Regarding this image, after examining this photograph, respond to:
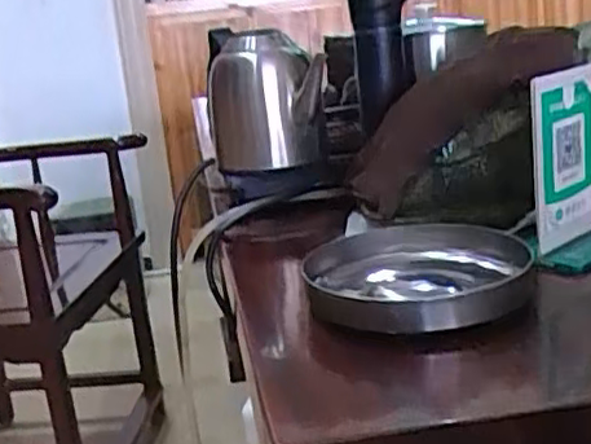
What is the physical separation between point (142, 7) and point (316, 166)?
154.5 centimetres

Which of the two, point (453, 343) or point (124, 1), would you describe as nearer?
point (453, 343)

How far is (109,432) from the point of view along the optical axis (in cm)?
187.2

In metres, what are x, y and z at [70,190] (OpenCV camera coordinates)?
(-0.661, -0.091, 2.321)

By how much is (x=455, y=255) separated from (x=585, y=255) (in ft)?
0.370

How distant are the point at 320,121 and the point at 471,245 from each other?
0.288 m

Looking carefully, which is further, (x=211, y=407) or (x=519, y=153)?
(x=211, y=407)

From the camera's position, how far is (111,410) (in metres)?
1.864

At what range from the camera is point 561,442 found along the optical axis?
474 mm

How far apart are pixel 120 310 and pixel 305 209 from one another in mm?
1606

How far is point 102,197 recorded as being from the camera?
2.298 m

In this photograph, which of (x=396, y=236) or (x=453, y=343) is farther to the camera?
(x=396, y=236)

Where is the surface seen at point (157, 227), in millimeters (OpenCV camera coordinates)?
(-409, 15, 2342)

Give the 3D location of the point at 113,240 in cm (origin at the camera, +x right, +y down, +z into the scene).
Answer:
(-39.3, 3.9, 170.4)

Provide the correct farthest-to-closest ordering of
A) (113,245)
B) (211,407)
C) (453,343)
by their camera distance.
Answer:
(211,407) → (113,245) → (453,343)

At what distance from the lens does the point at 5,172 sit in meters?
1.608

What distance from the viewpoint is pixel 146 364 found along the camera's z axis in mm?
1988

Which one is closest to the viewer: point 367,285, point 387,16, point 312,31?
point 367,285

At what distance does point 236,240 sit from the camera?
933 mm

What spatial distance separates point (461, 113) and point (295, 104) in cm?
18.3

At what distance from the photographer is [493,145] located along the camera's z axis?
0.754m

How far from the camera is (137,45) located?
7.761ft

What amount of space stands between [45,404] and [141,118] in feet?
3.678
